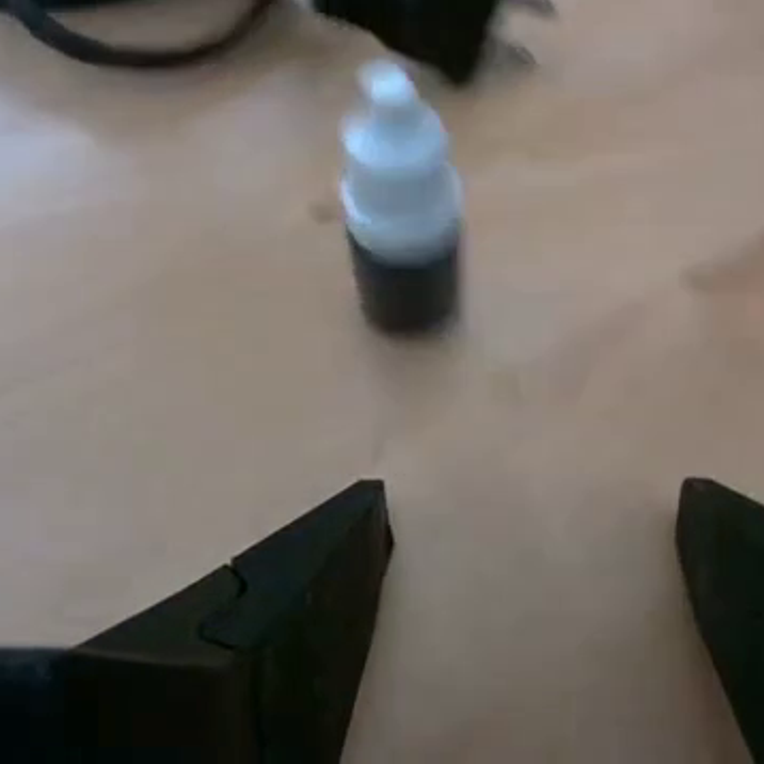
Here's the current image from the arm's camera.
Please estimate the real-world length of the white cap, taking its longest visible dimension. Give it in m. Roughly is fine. About 0.03 metres.
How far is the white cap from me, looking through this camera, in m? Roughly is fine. About 0.10 metres.
